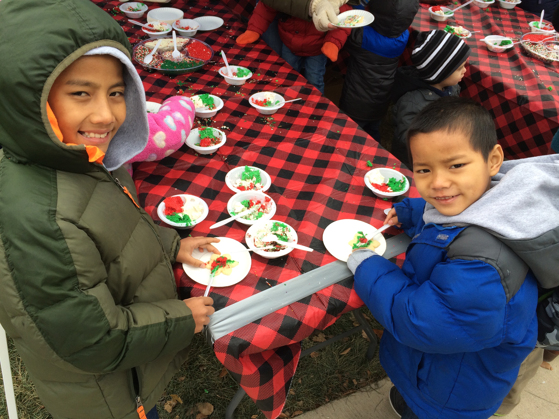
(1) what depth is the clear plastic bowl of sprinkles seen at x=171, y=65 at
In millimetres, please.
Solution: 1731 millimetres
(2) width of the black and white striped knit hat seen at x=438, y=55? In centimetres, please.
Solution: 19.1 centimetres
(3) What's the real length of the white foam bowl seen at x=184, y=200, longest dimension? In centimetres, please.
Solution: 12.2 centimetres
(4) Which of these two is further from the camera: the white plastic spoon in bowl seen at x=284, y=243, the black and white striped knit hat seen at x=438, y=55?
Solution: The black and white striped knit hat
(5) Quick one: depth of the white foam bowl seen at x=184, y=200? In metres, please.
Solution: 1.192 metres
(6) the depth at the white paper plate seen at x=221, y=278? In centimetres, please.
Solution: 104.7 centimetres
